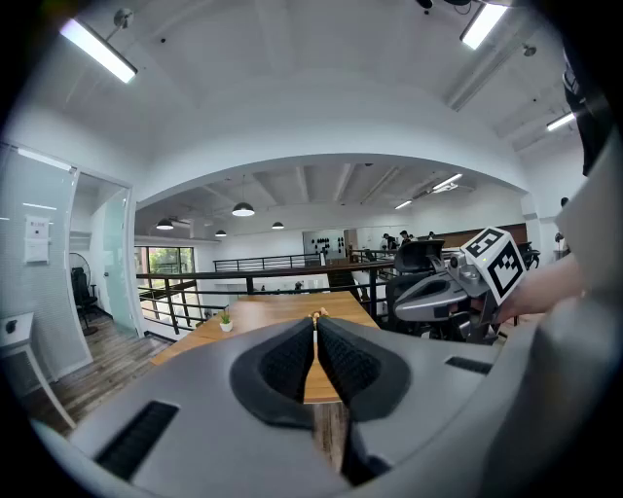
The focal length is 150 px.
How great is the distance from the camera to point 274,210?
592.2 cm

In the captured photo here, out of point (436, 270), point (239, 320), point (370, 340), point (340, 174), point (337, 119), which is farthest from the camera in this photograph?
point (340, 174)

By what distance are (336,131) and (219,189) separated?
4030 mm

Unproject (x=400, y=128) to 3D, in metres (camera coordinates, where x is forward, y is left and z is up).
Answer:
(1.368, -1.104, 1.478)

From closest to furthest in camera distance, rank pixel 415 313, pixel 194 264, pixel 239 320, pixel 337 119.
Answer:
pixel 415 313
pixel 239 320
pixel 337 119
pixel 194 264

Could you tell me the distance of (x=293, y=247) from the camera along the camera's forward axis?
607.5cm

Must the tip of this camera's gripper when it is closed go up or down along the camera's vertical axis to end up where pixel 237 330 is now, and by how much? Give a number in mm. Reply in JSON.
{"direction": "down", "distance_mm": 400}

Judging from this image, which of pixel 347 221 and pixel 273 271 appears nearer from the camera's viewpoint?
pixel 273 271

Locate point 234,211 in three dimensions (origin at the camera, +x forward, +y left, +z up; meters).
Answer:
(2.924, 1.699, 0.767)

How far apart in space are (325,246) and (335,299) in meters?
5.14

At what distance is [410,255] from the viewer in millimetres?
711

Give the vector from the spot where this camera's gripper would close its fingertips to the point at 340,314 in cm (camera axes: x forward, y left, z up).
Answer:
(73.0, -16.3, -36.4)

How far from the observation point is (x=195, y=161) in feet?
4.66

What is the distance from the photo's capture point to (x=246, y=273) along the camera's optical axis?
141.4cm

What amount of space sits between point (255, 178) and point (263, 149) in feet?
9.33

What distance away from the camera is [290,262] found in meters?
6.12

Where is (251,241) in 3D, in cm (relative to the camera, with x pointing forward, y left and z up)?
(604.4, 261.3, 21.6)

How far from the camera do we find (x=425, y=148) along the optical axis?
1.35m

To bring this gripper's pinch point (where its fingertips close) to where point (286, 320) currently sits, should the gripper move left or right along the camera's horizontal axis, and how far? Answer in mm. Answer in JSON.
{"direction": "left", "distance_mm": 159}

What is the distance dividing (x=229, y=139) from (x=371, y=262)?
218.4cm

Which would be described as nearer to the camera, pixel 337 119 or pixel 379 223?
pixel 337 119

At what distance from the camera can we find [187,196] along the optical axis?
3.64 m

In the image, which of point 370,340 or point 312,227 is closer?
point 370,340

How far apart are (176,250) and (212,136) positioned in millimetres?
5061

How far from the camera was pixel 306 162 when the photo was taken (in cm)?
151.4

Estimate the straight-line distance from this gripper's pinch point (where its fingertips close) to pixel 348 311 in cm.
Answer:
87.5

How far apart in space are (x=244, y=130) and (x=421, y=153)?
2168 millimetres
